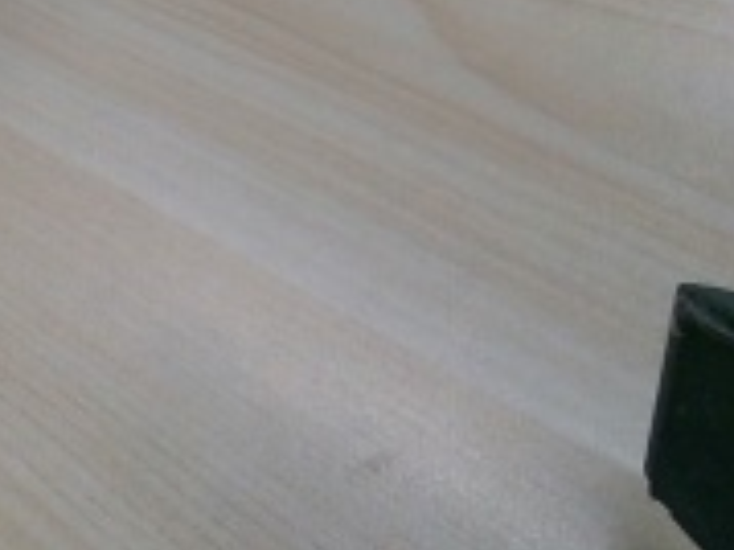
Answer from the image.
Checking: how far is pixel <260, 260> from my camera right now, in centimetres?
15.0 cm
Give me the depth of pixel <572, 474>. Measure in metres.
0.126 m
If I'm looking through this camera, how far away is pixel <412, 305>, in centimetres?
14.2 cm
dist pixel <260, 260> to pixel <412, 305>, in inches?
1.1 in
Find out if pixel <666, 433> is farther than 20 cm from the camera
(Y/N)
N
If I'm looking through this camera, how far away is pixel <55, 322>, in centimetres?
14.8 cm
